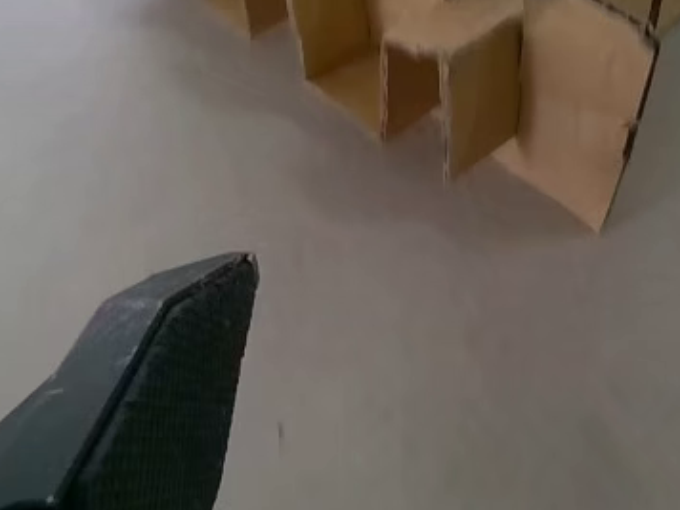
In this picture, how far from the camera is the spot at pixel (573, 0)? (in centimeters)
around 12.9 centimeters
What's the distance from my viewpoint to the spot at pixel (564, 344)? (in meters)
around 0.141 meters
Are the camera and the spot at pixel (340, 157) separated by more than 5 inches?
yes
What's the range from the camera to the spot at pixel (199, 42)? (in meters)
around 0.210 meters
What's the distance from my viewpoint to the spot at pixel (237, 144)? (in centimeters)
around 18.6 centimeters
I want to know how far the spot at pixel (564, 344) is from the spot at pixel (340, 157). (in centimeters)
around 7.1 centimeters
